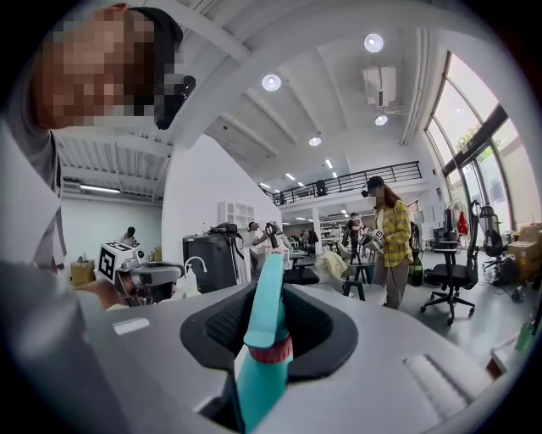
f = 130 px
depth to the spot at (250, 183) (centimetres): 409.7
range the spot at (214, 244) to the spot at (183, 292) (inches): 24.7
